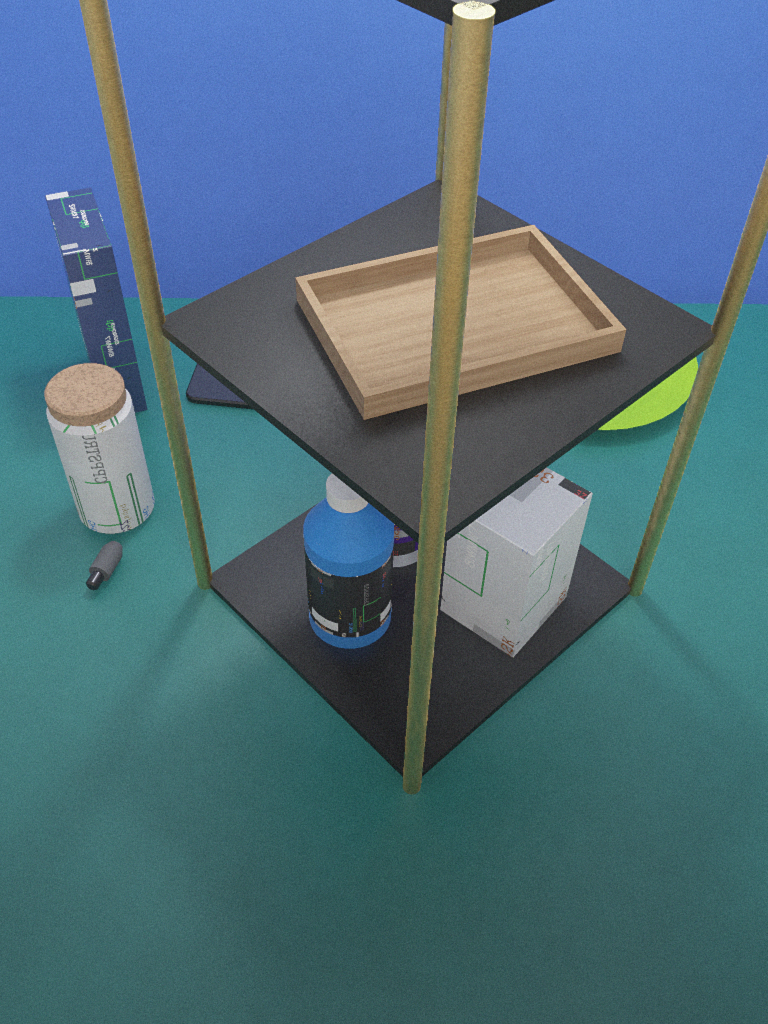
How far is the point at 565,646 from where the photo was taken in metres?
0.781

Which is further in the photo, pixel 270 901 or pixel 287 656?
pixel 287 656

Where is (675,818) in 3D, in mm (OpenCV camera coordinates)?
(202, 213, 698)

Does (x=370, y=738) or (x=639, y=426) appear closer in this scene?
(x=370, y=738)

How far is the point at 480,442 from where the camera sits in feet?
1.830

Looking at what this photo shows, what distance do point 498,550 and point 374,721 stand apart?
0.157 meters

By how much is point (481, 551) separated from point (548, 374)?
165 mm

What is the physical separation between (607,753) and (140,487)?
0.427 metres

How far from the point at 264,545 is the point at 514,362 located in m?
0.336

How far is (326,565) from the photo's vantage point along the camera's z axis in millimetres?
705

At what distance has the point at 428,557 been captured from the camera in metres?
0.507

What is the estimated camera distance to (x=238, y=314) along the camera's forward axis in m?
0.630

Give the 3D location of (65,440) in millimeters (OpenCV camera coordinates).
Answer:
(-245, -55, 773)

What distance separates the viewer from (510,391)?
586 millimetres

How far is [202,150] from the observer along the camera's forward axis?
121.3 cm

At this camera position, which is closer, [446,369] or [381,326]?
[446,369]

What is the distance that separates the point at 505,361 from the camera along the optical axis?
22.77 inches
